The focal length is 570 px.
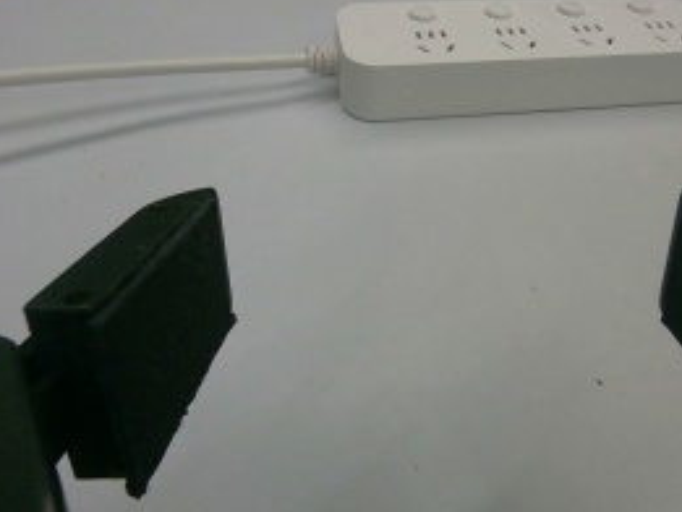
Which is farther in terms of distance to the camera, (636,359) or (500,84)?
(500,84)

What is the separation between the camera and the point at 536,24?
0.288 metres

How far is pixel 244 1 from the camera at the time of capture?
0.384m

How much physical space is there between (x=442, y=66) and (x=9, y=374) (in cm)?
23.9

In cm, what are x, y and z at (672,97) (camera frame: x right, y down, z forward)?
(18.1, -8.6, 28.7)

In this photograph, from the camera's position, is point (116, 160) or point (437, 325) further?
point (116, 160)

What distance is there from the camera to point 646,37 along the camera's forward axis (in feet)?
0.910

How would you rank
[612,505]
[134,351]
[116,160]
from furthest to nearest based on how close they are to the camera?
[116,160]
[612,505]
[134,351]

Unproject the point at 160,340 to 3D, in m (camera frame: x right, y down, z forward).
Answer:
(-0.025, 0.012, 0.083)

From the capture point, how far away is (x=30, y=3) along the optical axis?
1.268 feet

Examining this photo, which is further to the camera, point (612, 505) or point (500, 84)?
point (500, 84)

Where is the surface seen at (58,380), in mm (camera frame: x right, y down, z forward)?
(-34, 15, 74)

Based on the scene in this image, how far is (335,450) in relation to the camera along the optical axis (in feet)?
0.565

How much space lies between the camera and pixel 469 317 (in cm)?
20.3

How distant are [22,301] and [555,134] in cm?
24.2

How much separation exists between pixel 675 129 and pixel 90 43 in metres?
0.334

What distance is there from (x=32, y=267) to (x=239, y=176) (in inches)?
3.47

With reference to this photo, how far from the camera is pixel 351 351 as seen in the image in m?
0.196

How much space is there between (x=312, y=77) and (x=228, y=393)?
196 millimetres

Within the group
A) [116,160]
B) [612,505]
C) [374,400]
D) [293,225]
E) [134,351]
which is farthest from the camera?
[116,160]

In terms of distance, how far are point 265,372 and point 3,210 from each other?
14.2 centimetres

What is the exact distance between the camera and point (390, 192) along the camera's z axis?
251mm

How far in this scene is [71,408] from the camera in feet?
0.247
